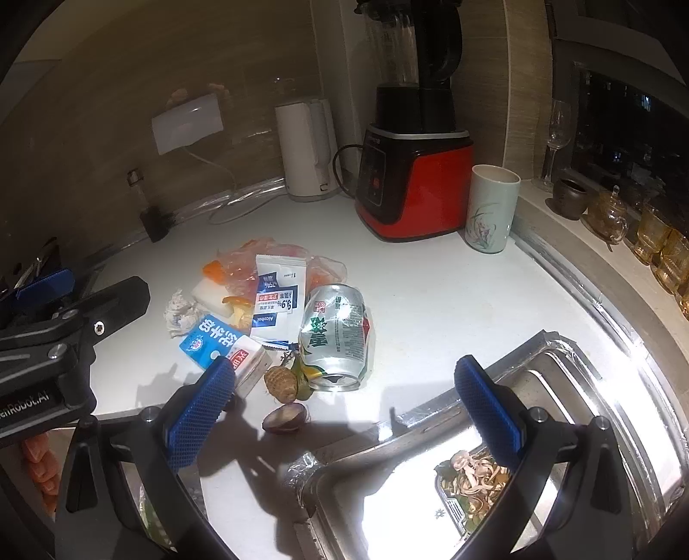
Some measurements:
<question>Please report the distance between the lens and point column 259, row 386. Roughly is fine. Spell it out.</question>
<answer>Twenty-nine centimetres</answer>
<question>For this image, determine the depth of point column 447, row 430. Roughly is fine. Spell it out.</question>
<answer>Twenty-three centimetres</answer>
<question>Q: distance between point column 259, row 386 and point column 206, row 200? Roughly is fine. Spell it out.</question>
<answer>Sixty-one centimetres</answer>
